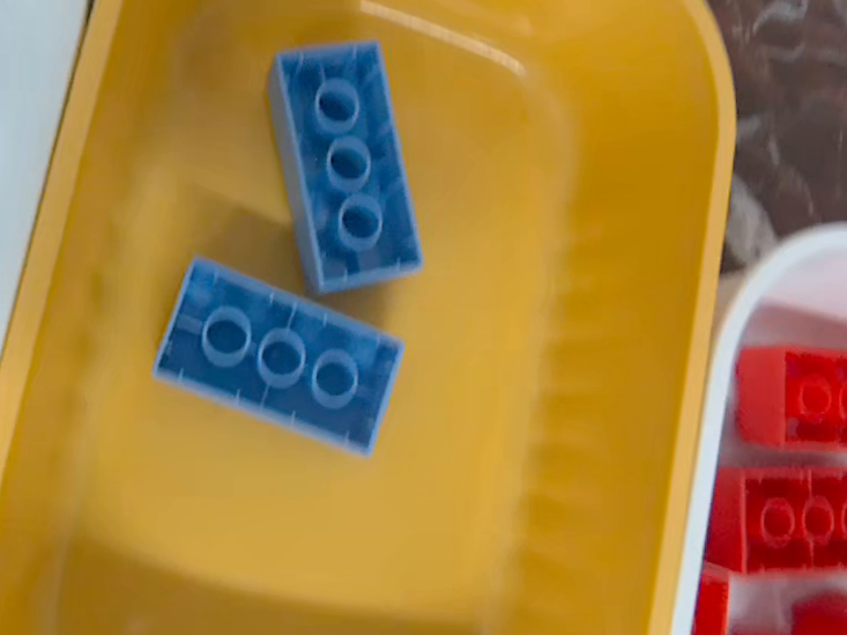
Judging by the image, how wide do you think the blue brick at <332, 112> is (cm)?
about 3 centimetres
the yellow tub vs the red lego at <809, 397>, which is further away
the red lego
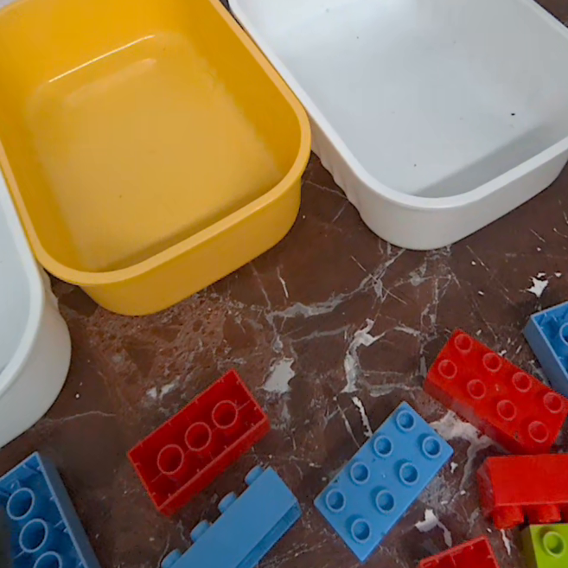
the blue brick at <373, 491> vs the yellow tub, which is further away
the yellow tub
